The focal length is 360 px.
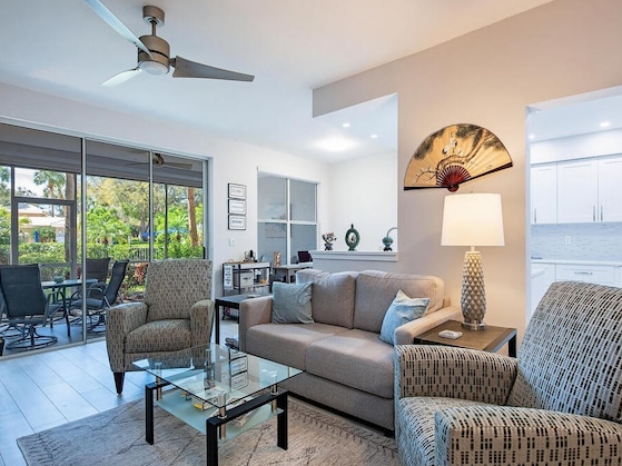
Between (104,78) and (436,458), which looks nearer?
(436,458)

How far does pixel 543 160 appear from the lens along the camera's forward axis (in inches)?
187

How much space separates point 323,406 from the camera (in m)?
2.47

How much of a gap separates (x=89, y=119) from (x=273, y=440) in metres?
3.97

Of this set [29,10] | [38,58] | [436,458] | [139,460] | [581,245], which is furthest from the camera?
[581,245]

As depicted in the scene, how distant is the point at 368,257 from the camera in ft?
11.3

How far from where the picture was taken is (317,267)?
3.91 m

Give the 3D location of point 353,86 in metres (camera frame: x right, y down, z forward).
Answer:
(0.40, -1.38, 3.42)

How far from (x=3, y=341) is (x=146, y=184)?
2.26 metres

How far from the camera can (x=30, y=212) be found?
12.9 feet

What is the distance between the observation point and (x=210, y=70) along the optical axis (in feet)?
8.37

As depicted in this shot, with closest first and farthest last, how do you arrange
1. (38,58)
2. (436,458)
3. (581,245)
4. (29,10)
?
(436,458) → (29,10) → (38,58) → (581,245)

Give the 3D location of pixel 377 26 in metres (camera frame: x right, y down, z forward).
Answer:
(0.48, -1.47, 2.59)

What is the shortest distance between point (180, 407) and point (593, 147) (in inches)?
207

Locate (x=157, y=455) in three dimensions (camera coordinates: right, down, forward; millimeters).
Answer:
(-830, 1210, 1968)

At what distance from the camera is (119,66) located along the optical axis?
3.24m

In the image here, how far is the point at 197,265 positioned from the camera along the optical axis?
3475mm

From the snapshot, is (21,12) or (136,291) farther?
(136,291)

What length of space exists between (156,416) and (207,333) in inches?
26.0

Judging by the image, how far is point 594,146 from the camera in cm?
435

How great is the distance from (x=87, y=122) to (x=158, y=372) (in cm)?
332

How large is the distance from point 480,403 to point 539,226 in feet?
14.3
